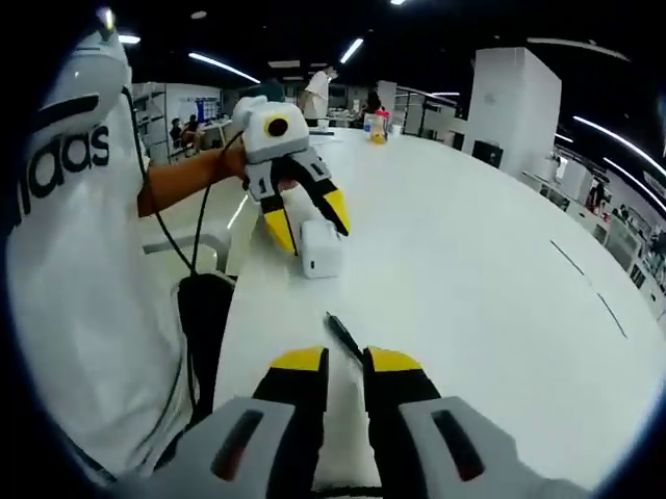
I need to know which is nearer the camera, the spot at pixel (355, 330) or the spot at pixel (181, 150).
That's the spot at pixel (355, 330).
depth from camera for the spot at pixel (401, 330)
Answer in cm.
The depth is 16.3 centimetres.
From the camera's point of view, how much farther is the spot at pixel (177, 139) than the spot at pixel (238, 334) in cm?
Around 340.8 centimetres, I think.
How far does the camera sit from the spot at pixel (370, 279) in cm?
I'd estimate 20.8 centimetres.
